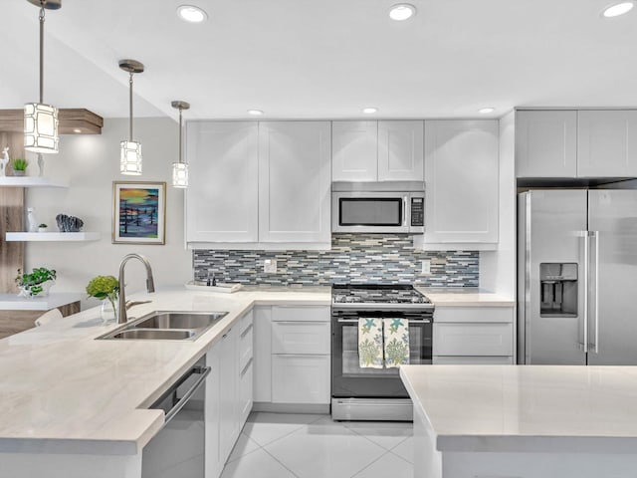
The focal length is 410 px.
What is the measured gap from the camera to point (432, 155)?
3275mm

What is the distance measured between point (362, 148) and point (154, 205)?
195 centimetres

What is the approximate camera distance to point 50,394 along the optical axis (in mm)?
1225

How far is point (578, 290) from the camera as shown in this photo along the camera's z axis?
276 centimetres

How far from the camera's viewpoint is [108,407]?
114 centimetres

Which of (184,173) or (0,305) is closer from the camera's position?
(184,173)

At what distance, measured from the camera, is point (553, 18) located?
1717mm

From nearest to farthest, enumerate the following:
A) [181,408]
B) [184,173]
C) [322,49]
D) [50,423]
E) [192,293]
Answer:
[50,423], [181,408], [322,49], [184,173], [192,293]

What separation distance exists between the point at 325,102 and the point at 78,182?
2.49m

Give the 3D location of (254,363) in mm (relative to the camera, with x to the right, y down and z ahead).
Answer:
(-474, 923, 3014)

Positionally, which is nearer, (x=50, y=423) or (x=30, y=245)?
(x=50, y=423)

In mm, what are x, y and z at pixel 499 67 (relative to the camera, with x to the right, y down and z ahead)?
(995, -946, 2248)

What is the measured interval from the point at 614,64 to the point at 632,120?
1.04 m

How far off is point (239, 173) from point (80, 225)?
5.24ft

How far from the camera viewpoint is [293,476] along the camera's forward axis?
7.48 ft

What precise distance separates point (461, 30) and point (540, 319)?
6.50 feet

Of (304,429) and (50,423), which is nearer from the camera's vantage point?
(50,423)

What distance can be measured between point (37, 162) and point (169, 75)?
2226 millimetres

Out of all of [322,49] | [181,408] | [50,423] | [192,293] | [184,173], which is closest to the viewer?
[50,423]

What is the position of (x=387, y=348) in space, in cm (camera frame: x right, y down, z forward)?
(49, 77, 289)

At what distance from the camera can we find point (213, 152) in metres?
3.35

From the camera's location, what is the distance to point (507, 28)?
1800 mm

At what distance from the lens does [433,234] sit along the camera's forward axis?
3.28 metres
